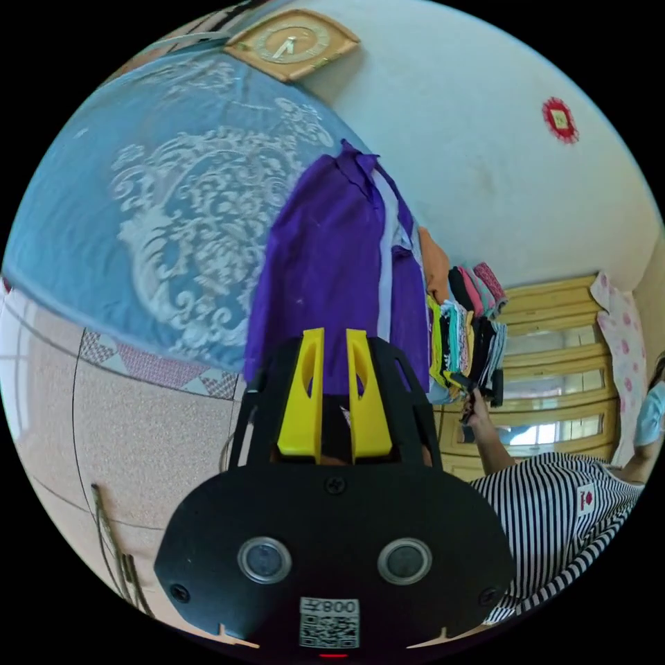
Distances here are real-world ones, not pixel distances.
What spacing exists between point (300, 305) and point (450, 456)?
207.8 centimetres

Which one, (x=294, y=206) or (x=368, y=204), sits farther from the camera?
(x=368, y=204)

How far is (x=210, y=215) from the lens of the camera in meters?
0.219

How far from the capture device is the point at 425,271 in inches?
36.45

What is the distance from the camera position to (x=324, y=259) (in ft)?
1.141

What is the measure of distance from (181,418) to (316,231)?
2.678ft

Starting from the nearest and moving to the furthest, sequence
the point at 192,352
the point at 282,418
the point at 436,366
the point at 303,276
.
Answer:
the point at 282,418
the point at 192,352
the point at 303,276
the point at 436,366

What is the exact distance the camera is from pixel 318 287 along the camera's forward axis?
0.330m

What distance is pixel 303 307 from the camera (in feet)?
0.998

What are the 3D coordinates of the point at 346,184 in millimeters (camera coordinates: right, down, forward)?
(29, -418, 434)

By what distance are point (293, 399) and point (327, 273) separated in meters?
0.306

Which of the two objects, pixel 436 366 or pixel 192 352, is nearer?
pixel 192 352

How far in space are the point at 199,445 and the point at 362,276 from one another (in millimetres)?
882

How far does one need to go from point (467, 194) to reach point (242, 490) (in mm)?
1326

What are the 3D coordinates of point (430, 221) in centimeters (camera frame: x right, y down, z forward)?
(58.4, -71.8, 99.1)

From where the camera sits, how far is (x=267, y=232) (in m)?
0.285

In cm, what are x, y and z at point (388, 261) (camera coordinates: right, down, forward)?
(15.3, -22.3, 53.3)

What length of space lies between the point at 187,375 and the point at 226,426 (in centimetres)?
27.4

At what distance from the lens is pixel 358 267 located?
1.423 feet

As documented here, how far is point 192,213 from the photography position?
0.198m

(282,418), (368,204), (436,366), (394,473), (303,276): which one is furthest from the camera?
(436,366)

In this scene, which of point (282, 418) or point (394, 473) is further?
point (282, 418)

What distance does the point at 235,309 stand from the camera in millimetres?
241
